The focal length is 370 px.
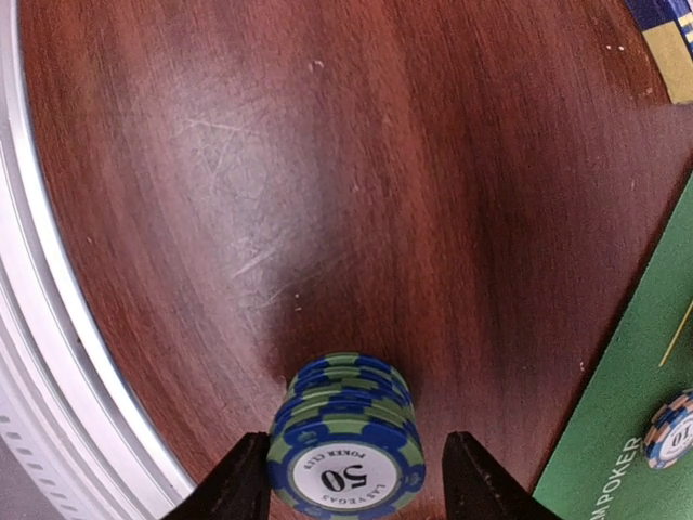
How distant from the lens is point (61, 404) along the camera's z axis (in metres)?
0.116

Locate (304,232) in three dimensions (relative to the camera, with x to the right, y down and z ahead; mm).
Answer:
(-13, -7, 98)

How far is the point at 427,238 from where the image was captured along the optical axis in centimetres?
9.8

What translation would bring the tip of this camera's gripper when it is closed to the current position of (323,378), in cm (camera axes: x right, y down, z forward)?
(-0.9, -2.2, 0.3)

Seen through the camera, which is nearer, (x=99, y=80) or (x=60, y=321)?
(x=99, y=80)

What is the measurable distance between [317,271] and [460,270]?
40mm

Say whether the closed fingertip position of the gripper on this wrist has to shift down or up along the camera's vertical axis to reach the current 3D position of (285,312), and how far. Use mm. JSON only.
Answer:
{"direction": "up", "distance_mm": 39}

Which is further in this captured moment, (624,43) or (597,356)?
(597,356)

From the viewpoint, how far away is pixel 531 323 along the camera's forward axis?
0.104 m

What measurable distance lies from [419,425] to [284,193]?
0.282 ft

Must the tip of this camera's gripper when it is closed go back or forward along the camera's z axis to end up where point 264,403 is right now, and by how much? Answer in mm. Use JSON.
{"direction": "forward", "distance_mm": 20}

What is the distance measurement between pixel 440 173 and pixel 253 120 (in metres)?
0.051

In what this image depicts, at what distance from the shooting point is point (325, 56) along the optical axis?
86mm

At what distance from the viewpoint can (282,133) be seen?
91mm

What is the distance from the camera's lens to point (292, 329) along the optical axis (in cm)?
10.5

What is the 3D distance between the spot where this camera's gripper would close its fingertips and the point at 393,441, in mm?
24

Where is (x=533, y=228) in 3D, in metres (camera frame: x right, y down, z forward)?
(0.052, -0.008, 0.097)

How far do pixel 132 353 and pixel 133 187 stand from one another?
0.187 ft

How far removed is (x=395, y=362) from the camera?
10.8 centimetres

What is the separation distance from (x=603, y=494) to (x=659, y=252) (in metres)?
0.124

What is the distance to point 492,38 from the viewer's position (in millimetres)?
83

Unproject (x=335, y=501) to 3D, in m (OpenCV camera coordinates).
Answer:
(-0.004, 0.060, 0.077)

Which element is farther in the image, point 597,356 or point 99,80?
point 597,356

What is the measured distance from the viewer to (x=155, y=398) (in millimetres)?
114

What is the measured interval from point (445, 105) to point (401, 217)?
0.106 ft
